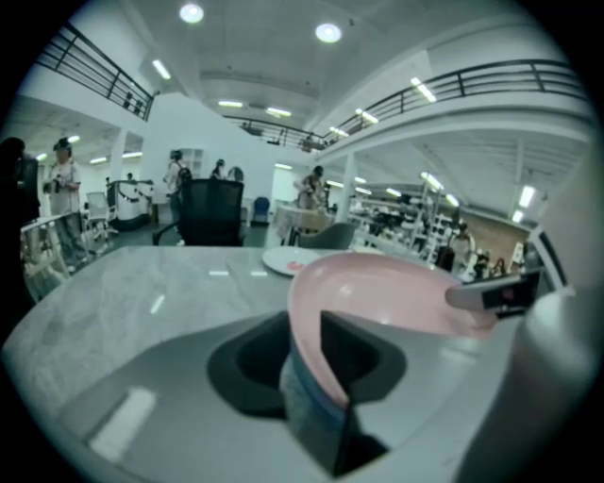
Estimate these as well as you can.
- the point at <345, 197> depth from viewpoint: 342 cm
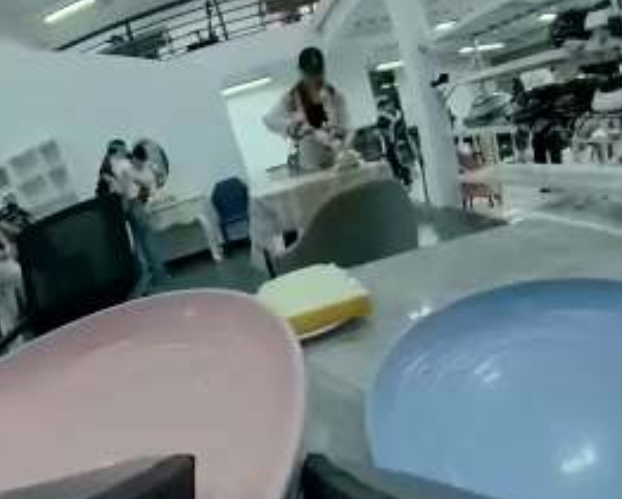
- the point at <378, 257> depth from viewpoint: 99 cm
